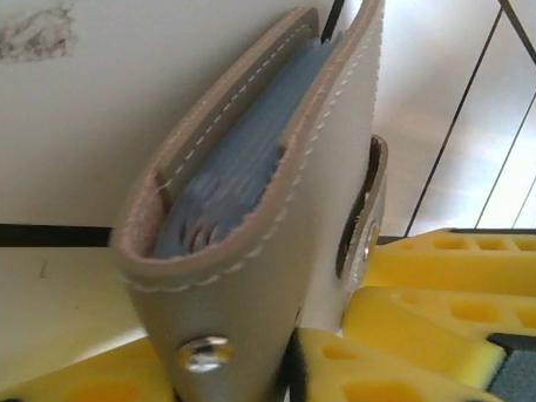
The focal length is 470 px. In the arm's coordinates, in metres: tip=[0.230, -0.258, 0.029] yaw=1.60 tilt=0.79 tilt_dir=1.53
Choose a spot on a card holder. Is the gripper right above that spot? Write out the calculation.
Card holder: at (226, 259)
Spot straight below the gripper: (179, 299)
Error right in the picture: about -0.018 m (measured parallel to the ground, though from here the point appears right of the landing spot)
Error up in the picture: about 0.042 m
Picture right, in the arm's axes = (cos(yaw), sin(yaw)) = (cos(1.60), sin(1.60)) = (-0.029, 1.000)
Picture up, in the arm's axes = (-sin(yaw), cos(yaw)) = (-1.000, -0.029)
Move = error right * picture right + error up * picture up = -0.018 * (-0.029, 1.000) + 0.042 * (-1.000, -0.029) = (-0.041, -0.019) m
Goal = tip + move = (0.230, -0.258) + (-0.041, -0.019) = (0.189, -0.277) m
Length of the move = sqrt((-0.041)^2 + (-0.019)^2) = 0.045 m
Lined up (within 0.02 m)? 0.045 >= 0.02, so no
